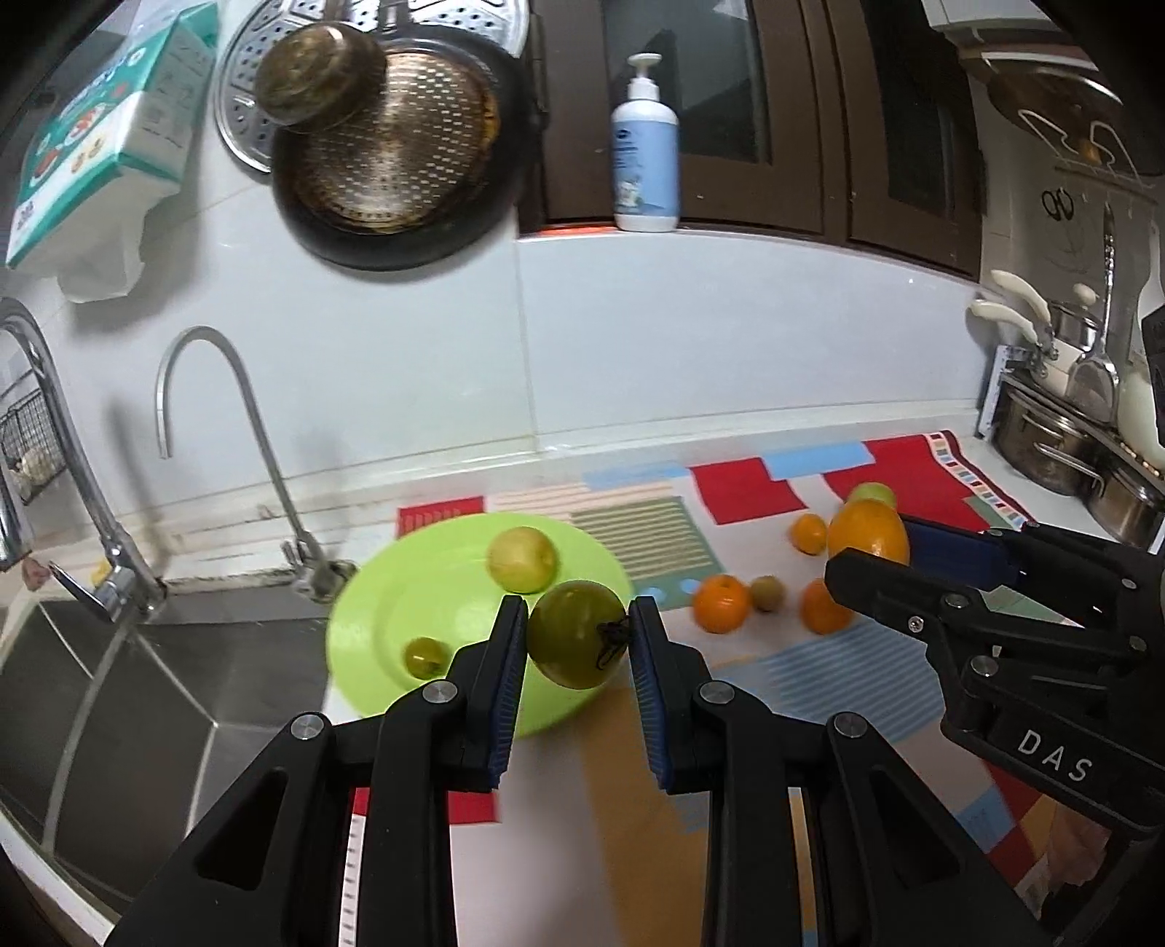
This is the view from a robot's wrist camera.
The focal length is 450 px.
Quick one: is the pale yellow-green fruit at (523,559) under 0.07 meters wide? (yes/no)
yes
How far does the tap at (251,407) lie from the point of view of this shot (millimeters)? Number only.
266
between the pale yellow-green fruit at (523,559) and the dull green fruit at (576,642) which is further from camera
pale yellow-green fruit
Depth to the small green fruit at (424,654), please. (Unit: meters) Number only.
0.254
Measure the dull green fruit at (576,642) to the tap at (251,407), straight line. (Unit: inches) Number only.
12.1
